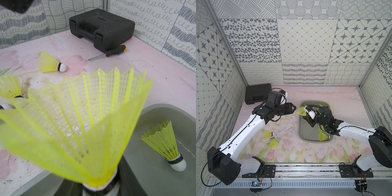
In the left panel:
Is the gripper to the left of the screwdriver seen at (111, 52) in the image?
Yes
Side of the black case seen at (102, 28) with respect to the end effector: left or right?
Looks like right.
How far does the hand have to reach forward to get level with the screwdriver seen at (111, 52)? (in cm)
37.5 cm from the fingertips.
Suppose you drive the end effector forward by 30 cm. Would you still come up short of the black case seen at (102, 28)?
Yes
